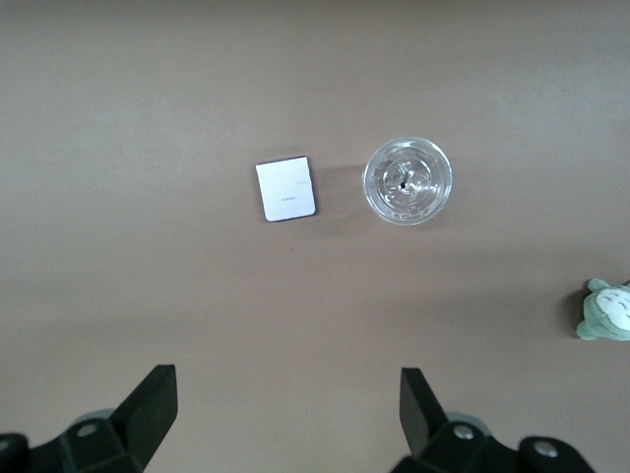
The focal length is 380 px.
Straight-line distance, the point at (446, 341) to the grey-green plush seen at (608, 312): 225 millimeters.
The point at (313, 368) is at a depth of 612 millimeters.
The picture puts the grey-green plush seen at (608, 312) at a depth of 531 millimeters.
